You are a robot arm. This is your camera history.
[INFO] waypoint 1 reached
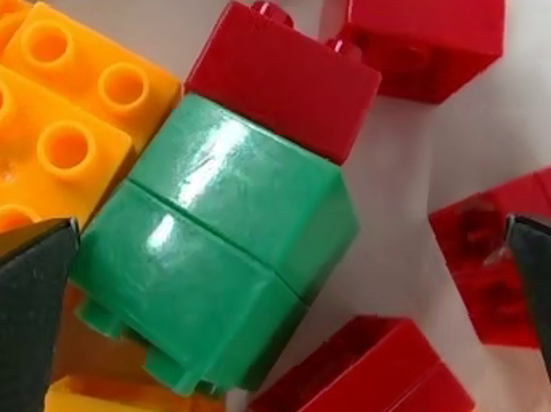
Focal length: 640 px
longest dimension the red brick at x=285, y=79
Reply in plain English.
Approximately 0.028 m.
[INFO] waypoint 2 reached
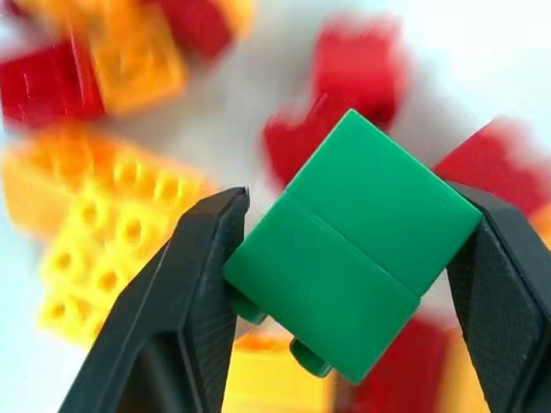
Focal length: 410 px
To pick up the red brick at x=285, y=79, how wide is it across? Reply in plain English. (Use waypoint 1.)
My estimate is 0.017 m.
